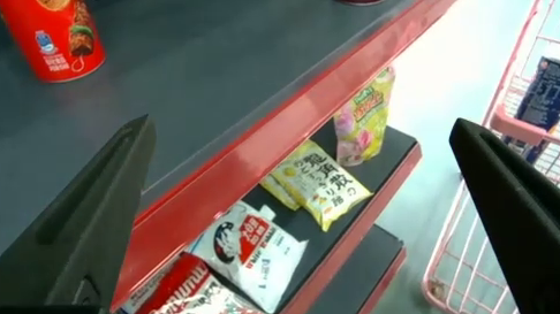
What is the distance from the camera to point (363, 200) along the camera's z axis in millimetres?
752

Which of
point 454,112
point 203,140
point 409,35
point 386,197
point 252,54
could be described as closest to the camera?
point 203,140

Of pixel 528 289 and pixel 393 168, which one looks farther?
pixel 393 168

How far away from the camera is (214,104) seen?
0.309 m

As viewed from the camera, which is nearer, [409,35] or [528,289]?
[528,289]

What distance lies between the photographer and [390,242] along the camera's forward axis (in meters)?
1.121

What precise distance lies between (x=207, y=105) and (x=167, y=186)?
8.5cm

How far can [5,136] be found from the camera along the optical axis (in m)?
0.310

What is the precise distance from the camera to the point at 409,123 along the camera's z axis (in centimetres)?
165.6

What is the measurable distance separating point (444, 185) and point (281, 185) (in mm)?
871

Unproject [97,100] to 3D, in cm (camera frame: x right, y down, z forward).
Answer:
(-16.1, -5.0, 33.1)

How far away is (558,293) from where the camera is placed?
0.081 meters

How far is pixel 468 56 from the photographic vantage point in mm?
1992

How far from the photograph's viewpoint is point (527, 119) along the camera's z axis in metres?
0.619

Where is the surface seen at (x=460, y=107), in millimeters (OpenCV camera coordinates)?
(821, -225, 1728)

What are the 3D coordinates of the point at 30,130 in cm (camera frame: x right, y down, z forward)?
(-20.7, -2.2, 31.1)

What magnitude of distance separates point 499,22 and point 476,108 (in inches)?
33.89

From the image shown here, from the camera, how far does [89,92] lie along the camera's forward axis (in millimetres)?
341

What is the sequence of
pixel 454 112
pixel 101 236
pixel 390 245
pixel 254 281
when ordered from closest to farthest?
pixel 101 236 < pixel 254 281 < pixel 390 245 < pixel 454 112

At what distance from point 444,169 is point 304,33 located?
1233 mm

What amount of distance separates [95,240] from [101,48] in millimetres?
347

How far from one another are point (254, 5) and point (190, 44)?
10.7 cm

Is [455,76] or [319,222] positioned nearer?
[319,222]
